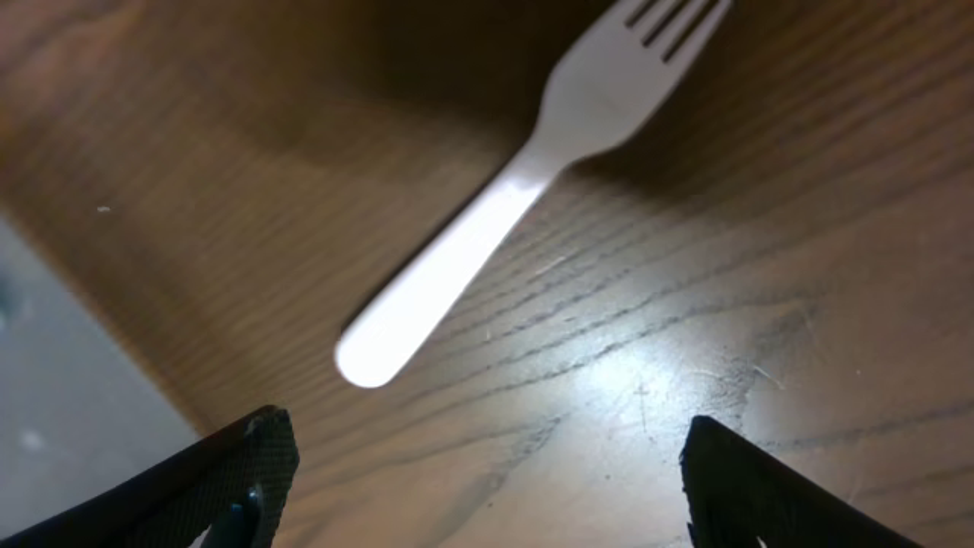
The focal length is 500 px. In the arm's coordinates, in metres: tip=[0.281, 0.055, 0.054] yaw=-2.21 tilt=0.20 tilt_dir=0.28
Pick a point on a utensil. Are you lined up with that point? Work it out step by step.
Utensil: at (627, 61)
Where the gripper would land: (517, 318)
Gap right in the image: about 0.027 m
Gap up in the image: about 0.075 m
Image right, in the arm's axes = (cos(yaw), sin(yaw)) = (cos(-2.21), sin(-2.21)) = (-0.597, -0.803)
Image up, in the arm's axes = (-sin(yaw), cos(yaw)) = (0.803, -0.597)
Move = gap right * image right + gap up * image up = 0.027 * (-0.597, -0.803) + 0.075 * (0.803, -0.597) = (0.044, -0.066) m
Goal = tip + move = (0.281, 0.055) + (0.044, -0.066) = (0.325, -0.011) m
Length of the move = sqrt(0.044^2 + (-0.066)^2) = 0.079 m
Lined up (within 0.02 m)? 0.079 >= 0.02, so no
